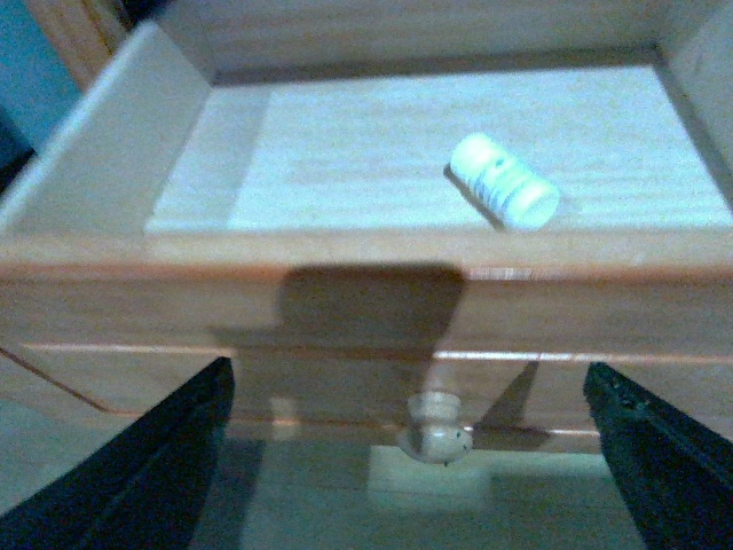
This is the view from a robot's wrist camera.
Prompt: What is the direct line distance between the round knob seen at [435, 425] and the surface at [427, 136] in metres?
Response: My estimate is 0.194 m.

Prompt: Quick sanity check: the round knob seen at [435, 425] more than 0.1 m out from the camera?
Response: yes

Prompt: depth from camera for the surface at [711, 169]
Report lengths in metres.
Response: The surface at [711, 169] sits about 0.248 m away.

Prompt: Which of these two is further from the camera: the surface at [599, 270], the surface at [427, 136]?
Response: The surface at [427, 136] lies farther out.

